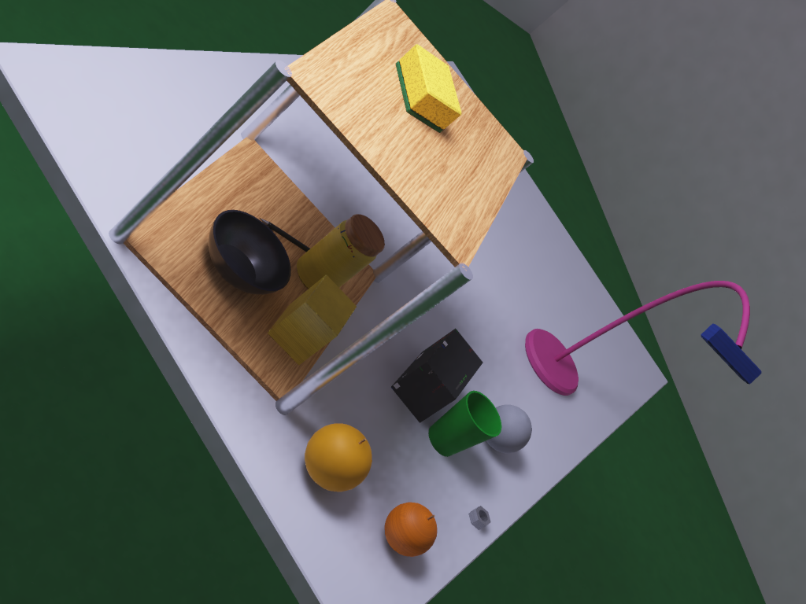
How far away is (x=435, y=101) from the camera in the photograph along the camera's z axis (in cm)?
114.8

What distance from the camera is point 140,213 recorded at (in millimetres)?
1124

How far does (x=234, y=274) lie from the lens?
1202mm

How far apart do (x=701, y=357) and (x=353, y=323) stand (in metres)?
3.256

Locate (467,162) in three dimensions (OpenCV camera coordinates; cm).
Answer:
(7.5, -16.4, 120.1)

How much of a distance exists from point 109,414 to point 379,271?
89.9cm

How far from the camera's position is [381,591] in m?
1.158

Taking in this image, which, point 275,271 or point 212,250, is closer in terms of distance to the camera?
point 212,250

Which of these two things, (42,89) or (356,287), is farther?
(356,287)

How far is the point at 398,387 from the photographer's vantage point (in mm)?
1379

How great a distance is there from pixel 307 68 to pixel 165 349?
1.130ft

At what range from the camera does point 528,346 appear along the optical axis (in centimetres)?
171.3

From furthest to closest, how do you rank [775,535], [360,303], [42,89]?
[775,535] > [360,303] > [42,89]

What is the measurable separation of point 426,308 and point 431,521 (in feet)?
0.908

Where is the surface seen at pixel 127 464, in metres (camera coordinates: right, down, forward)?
(-0.562, 0.332, 2.087)

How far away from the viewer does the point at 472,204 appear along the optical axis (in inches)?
45.29

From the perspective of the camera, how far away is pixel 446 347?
4.613 ft

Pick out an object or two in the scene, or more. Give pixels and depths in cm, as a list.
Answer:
- bowl [248, 253]: 129.6 cm
- cup [462, 426]: 134.3 cm
